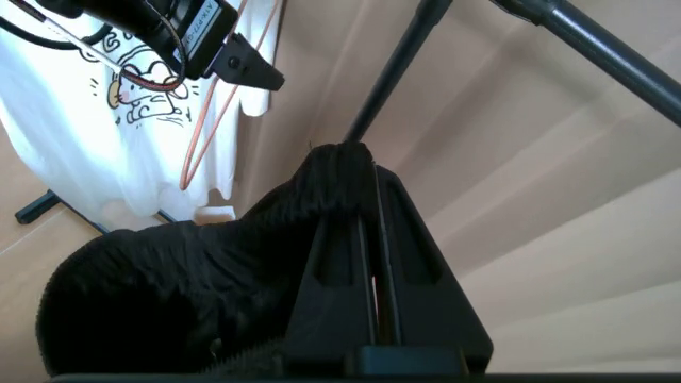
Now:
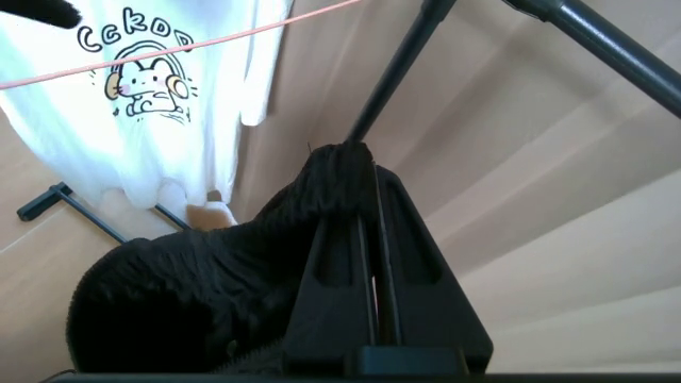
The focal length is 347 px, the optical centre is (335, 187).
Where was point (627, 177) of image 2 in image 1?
[623, 177]
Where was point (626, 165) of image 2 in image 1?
[622, 166]
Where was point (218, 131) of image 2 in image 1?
[217, 134]
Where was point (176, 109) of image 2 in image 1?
[173, 111]
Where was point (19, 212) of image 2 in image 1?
[17, 215]
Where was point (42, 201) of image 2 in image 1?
[39, 204]
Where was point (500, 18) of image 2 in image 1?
[496, 21]
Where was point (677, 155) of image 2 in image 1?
[672, 156]
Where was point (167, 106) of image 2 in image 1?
[164, 109]
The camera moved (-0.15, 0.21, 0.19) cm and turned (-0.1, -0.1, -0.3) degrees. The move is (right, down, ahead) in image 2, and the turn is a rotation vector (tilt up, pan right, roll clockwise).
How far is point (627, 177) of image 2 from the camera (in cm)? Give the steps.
Same point in image 1: (623, 177)
Lens distortion: small
With the camera's turn undone = (623, 177) rotated by (0.1, 0.1, 0.3) degrees = (624, 178)
Shift in x = 624 - 627 = -3 px, too small to triangulate
Depth ≈ 47.6 cm
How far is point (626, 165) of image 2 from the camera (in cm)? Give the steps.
Same point in image 1: (622, 166)
Lens distortion: small
With the camera's turn undone = (622, 166) rotated by (0.1, 0.1, 0.3) degrees = (623, 167)
Shift in x = 623 - 626 = -3 px, too small to triangulate
Depth ≈ 46.8 cm
